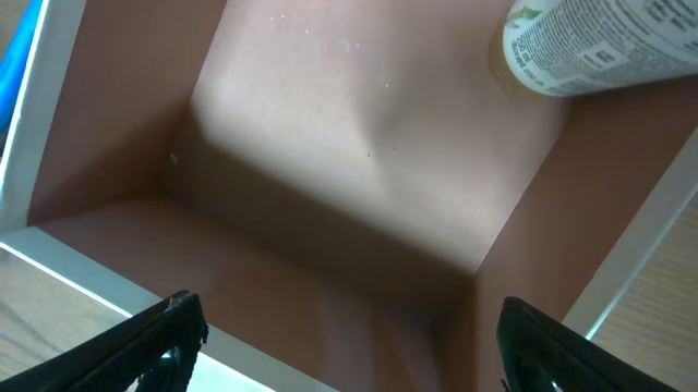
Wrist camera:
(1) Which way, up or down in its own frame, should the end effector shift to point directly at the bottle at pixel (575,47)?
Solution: It's up in the gripper's frame.
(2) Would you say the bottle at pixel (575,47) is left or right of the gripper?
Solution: My answer: right.
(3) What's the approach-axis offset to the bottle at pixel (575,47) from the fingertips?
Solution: 4.8 centimetres.
